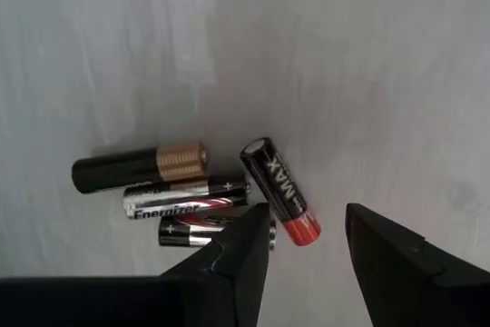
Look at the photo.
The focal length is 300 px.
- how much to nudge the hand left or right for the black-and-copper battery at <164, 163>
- 55 millimetres to the left
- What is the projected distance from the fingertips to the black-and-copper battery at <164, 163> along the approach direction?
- approx. 11 millimetres
